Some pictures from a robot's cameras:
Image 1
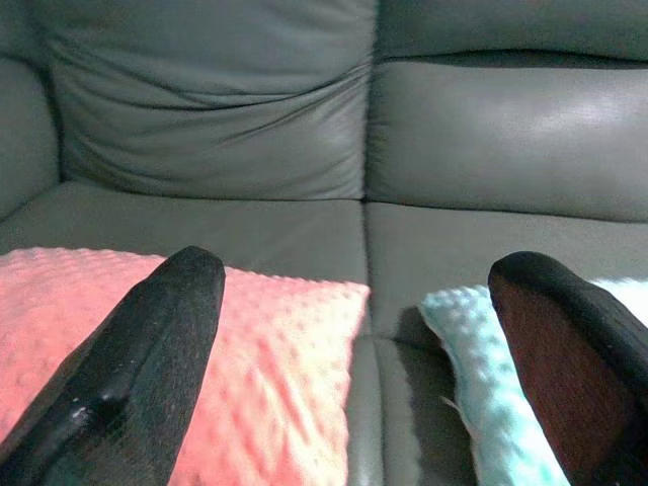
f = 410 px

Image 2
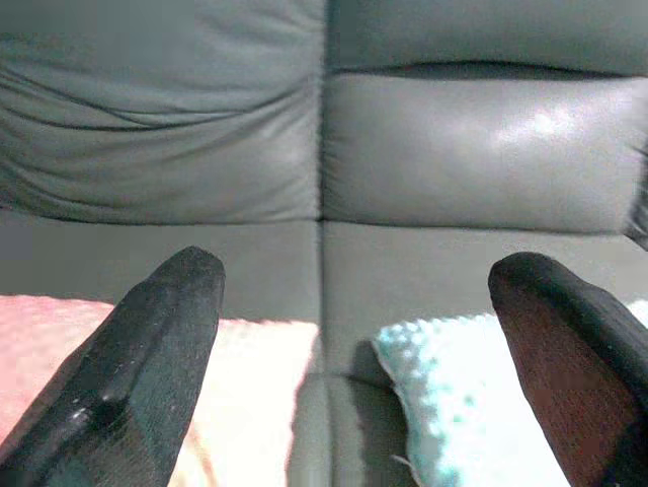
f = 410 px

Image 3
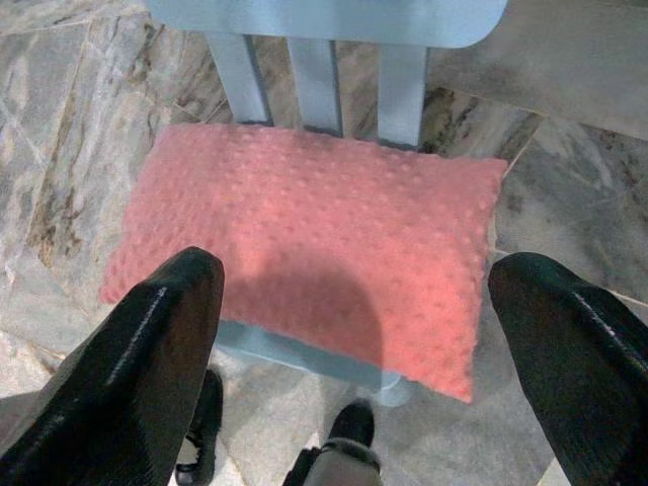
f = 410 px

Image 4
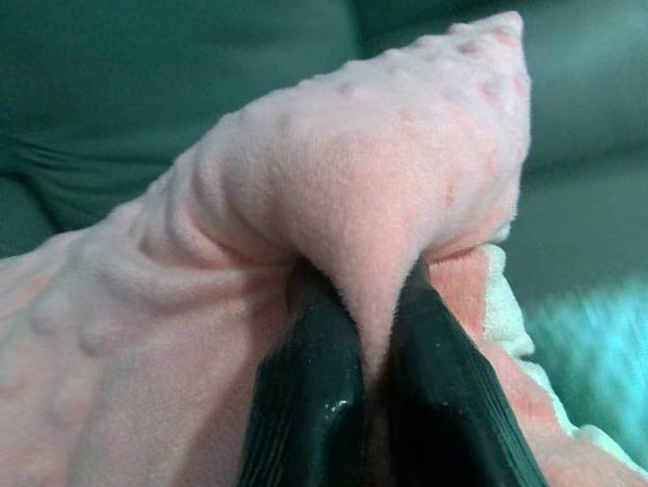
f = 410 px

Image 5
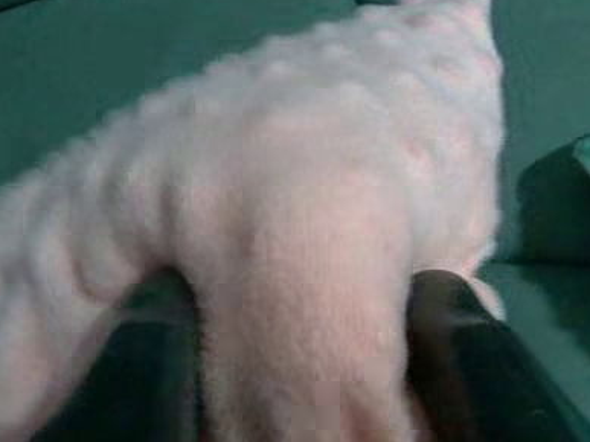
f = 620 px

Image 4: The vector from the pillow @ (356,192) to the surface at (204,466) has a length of six centimetres.
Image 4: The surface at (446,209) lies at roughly eight centimetres from the camera.
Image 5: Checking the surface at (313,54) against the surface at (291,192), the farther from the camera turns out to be the surface at (313,54).
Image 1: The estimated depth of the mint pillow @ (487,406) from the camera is thirty-four centimetres.
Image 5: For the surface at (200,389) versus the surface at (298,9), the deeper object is the surface at (298,9).
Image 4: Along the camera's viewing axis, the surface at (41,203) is sixty-four centimetres out.
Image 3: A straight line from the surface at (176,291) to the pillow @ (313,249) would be thirty-two centimetres long.
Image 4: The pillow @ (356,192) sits seven centimetres from the camera.
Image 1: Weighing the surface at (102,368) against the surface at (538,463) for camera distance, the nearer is the surface at (102,368).
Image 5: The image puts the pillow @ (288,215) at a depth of eight centimetres.
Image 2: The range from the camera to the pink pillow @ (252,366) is thirty-five centimetres.
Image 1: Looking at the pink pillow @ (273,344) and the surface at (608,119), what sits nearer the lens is the pink pillow @ (273,344).
